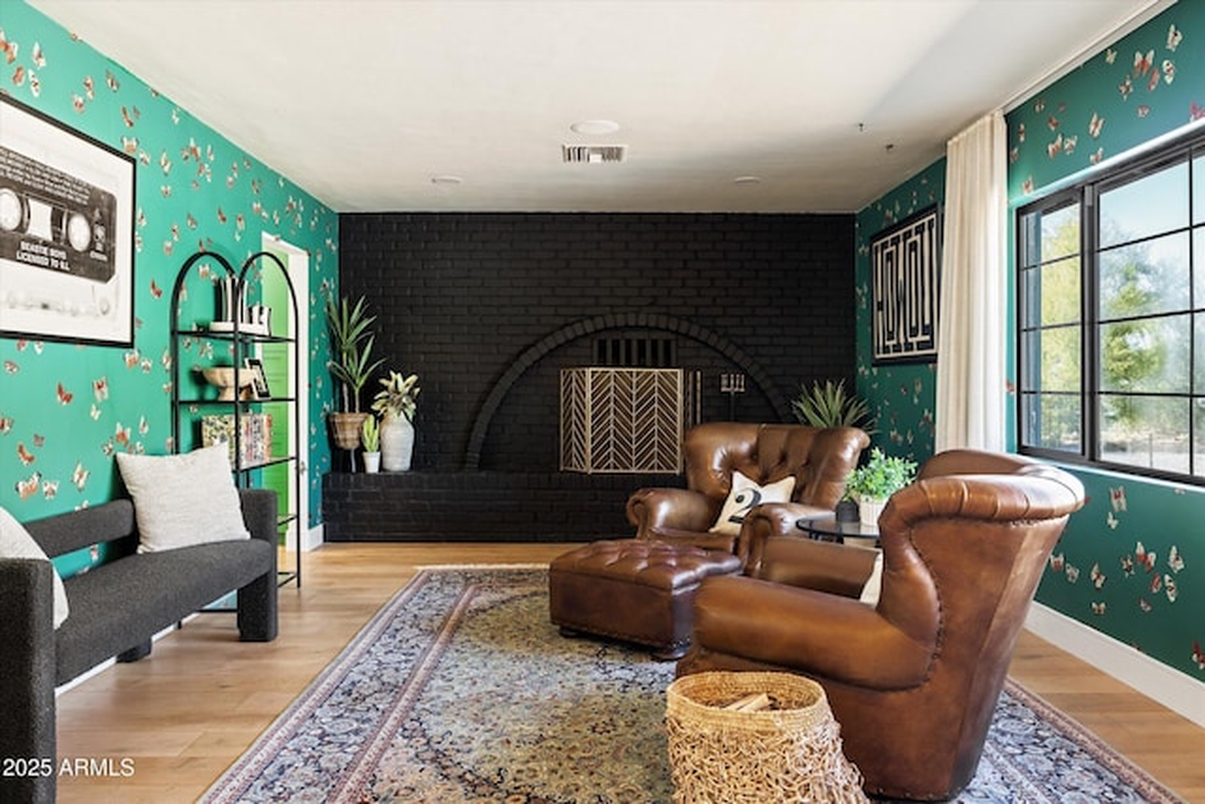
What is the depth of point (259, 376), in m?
5.18
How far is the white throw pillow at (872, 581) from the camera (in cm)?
263.9
